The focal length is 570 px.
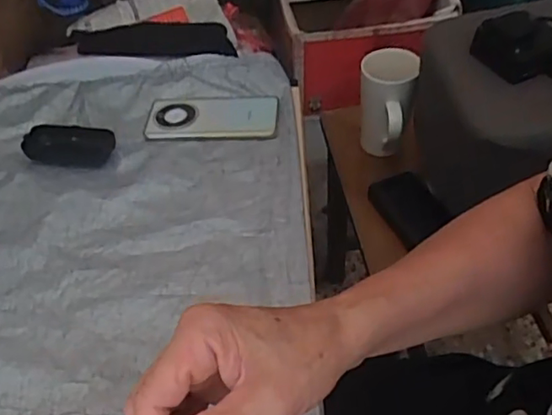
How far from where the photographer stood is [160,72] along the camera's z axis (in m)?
0.779

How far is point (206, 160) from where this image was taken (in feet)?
2.158

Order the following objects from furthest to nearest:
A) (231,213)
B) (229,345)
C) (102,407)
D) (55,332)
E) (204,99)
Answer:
(204,99) → (231,213) → (55,332) → (102,407) → (229,345)

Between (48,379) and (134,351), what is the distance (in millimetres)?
77

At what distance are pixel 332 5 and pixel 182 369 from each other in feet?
5.334

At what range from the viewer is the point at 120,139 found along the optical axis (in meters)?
0.696

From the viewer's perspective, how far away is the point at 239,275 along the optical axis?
0.546m

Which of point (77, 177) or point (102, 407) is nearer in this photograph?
point (102, 407)

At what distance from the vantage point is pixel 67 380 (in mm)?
463

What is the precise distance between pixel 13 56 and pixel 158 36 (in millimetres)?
358

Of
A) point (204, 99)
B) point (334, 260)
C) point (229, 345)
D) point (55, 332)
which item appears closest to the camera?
point (229, 345)

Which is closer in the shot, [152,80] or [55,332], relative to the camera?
[55,332]

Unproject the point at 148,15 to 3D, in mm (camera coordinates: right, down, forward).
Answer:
(-263, -382, 1177)

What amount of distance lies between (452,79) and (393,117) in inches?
3.65

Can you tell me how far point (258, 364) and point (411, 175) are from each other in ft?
2.162

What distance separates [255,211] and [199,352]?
0.337 meters

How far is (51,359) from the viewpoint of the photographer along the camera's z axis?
1.578ft

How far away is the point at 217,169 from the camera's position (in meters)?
0.650

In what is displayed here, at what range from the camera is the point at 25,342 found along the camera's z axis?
0.495 m

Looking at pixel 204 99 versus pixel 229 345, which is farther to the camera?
pixel 204 99

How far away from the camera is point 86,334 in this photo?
50.0 centimetres

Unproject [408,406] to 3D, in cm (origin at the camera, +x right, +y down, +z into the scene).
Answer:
(14.1, 21.7, 60.7)

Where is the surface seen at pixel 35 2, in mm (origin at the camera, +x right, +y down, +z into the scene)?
(-541, -452, 1283)
